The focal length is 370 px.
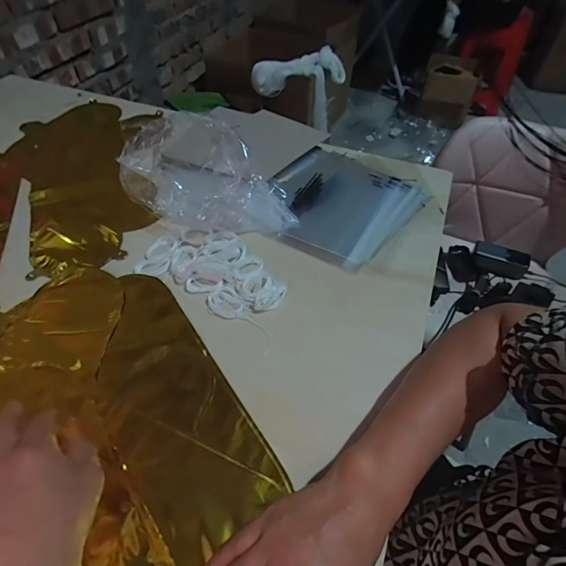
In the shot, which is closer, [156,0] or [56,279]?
[56,279]

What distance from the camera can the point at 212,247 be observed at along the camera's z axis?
0.503 meters

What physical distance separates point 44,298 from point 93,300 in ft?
0.206

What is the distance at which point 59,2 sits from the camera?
1.008 metres

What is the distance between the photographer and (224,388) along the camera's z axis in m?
0.385

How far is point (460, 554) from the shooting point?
0.251m

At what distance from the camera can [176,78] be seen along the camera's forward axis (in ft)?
5.189

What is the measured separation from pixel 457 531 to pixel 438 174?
0.539 m

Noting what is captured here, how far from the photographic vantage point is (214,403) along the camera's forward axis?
14.78 inches

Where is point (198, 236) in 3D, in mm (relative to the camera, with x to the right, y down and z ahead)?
(-122, -67, 532)

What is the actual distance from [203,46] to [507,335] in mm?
1781

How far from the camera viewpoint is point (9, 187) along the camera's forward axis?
599 millimetres

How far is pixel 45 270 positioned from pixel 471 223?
0.992 meters

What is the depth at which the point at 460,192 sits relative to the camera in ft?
3.217

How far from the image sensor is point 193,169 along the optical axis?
61.0 centimetres

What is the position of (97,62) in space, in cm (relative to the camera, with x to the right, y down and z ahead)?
(-59.2, -70.2, 118.1)

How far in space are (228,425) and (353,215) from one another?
363 millimetres

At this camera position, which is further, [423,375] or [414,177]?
[414,177]

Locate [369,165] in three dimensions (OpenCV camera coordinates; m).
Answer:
(0.150, -0.204, 0.644)

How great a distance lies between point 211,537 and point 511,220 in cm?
105.7

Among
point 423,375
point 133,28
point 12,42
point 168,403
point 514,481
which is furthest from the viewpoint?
point 133,28

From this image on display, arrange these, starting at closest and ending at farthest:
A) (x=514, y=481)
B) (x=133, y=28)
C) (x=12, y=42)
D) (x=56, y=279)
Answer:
(x=514, y=481), (x=56, y=279), (x=12, y=42), (x=133, y=28)

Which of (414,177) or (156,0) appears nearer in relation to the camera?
(414,177)
